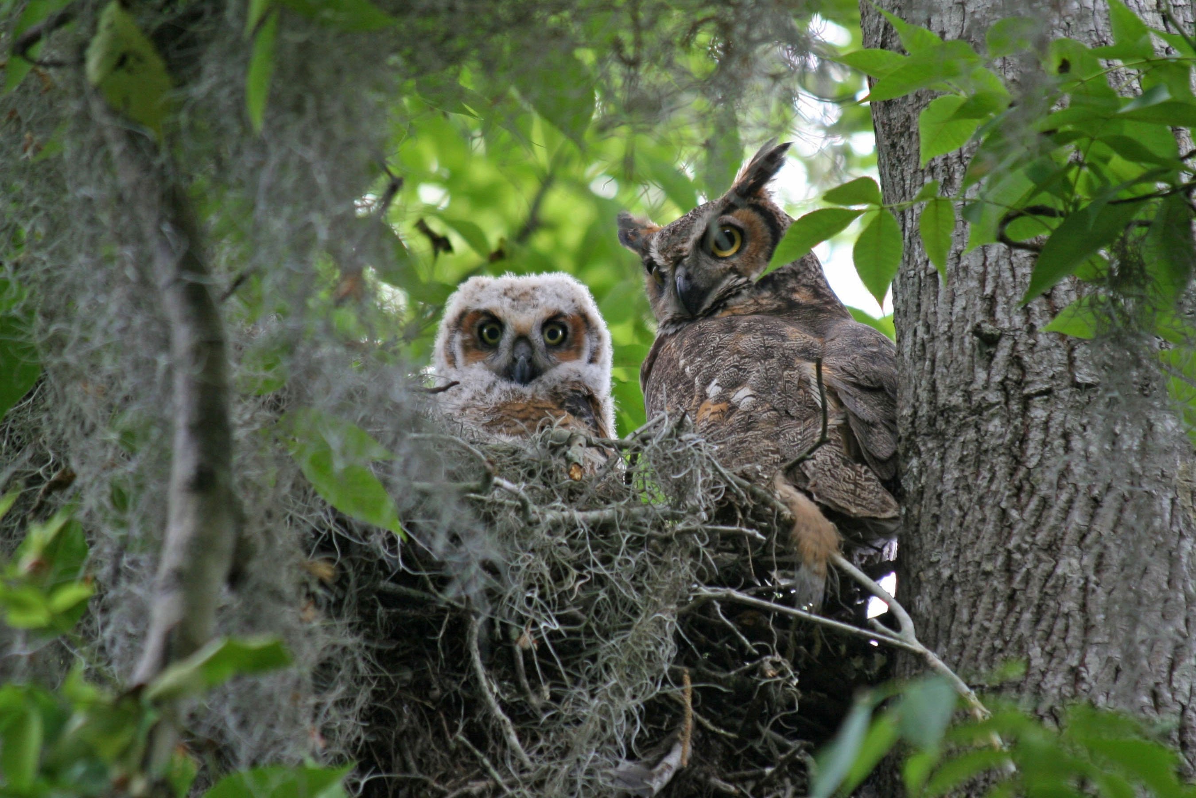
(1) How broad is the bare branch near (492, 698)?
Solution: approximately 0.8cm
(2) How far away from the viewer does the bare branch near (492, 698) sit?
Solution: approximately 117.6cm
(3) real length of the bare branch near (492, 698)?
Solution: approximately 13.0cm
